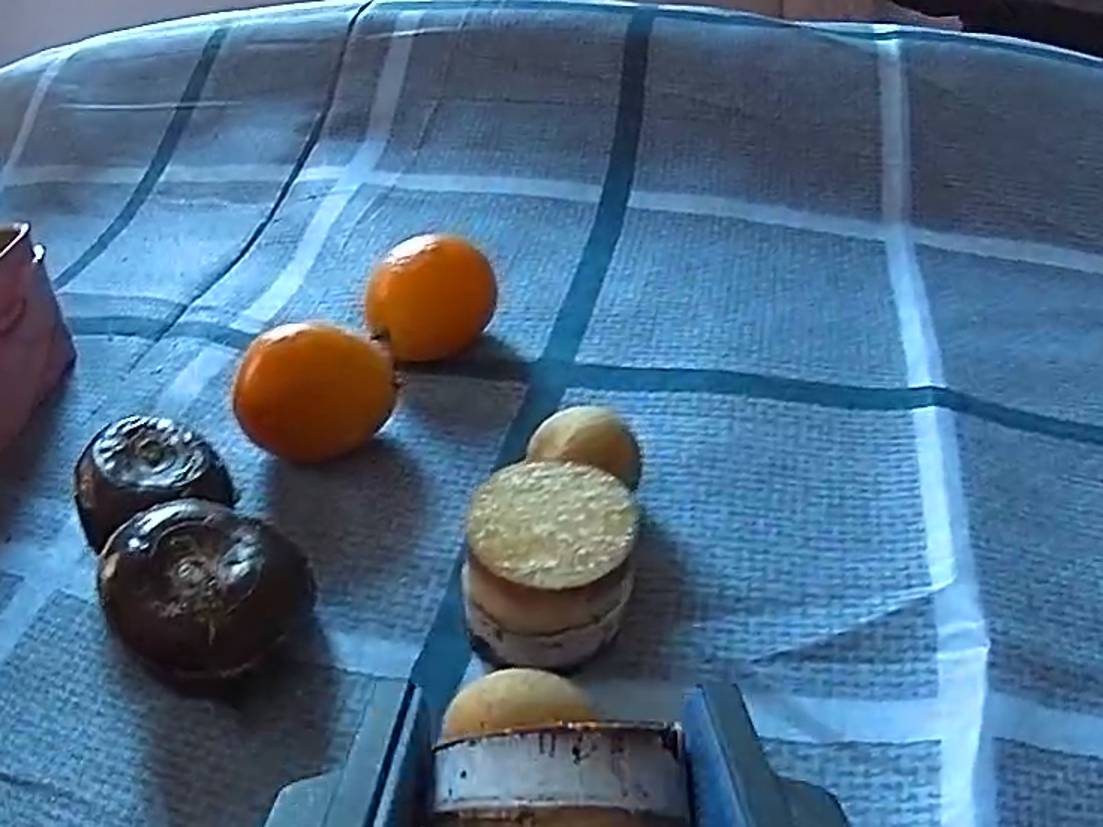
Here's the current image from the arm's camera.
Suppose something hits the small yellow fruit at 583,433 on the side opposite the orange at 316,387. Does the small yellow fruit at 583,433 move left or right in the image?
left
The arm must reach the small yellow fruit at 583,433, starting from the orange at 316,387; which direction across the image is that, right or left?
right
